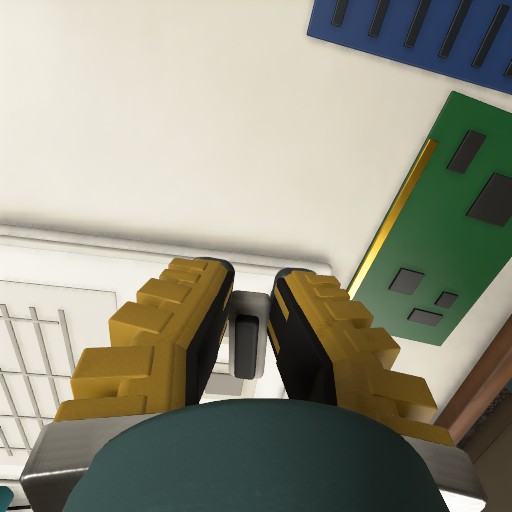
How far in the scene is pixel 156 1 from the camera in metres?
0.211

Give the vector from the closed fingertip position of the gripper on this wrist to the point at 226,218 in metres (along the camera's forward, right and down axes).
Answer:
(0.174, -0.028, -0.060)

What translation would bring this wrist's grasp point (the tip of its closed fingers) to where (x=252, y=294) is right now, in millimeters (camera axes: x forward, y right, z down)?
(6, 0, -5)

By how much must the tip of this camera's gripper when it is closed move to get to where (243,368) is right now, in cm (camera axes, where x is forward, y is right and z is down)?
(1.4, -0.4, 3.0)

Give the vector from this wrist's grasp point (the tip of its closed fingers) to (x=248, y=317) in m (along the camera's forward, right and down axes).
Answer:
(0.004, -0.001, 0.004)

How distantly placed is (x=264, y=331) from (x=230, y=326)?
0.050 feet

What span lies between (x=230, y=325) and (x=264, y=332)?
0.016 meters

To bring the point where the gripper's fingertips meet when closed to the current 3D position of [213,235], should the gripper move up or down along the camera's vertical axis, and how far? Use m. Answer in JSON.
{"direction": "up", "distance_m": 0.043}

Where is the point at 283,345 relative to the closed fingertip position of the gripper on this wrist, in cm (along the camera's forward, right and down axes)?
(-1.2, 1.2, 1.1)

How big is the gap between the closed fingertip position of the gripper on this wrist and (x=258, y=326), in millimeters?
9

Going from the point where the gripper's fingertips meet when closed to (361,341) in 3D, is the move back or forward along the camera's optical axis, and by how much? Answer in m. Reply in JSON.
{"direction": "back", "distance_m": 0.033}

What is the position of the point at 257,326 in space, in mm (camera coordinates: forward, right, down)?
(119, 1, 29)

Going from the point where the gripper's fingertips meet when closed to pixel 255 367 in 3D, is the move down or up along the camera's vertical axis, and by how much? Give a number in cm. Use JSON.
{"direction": "down", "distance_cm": 3.0}

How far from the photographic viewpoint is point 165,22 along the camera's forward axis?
0.216 m

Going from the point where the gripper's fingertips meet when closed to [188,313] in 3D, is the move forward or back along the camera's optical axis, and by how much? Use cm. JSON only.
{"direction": "back", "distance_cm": 3.3}

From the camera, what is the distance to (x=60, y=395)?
38.1cm

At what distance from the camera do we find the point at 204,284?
0.319ft

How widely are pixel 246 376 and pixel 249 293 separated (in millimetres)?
41

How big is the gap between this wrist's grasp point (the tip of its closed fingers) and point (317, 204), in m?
0.196

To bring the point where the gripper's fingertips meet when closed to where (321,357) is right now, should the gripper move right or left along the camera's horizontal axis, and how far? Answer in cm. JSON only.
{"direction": "right", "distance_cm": 2.0}
